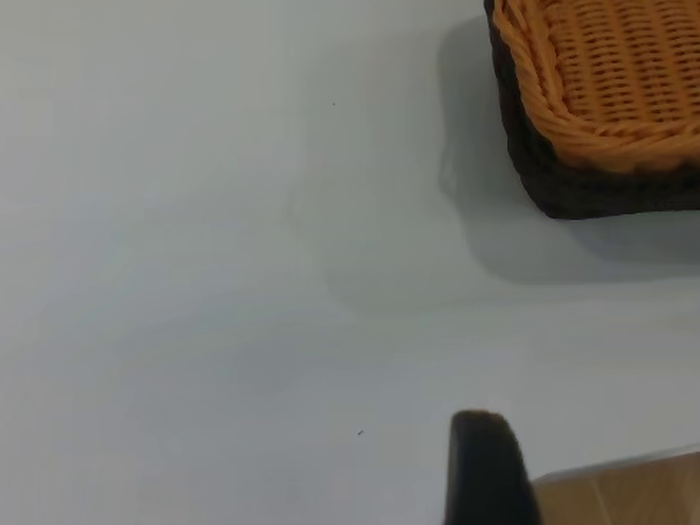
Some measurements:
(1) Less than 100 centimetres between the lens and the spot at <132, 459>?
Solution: Yes
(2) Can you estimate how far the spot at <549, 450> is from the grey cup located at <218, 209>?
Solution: There isn't a grey cup in this view.
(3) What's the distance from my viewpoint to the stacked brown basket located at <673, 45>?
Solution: Its depth is about 52.2 centimetres.
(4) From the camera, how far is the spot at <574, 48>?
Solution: The spot at <574, 48> sits about 52.6 centimetres away.
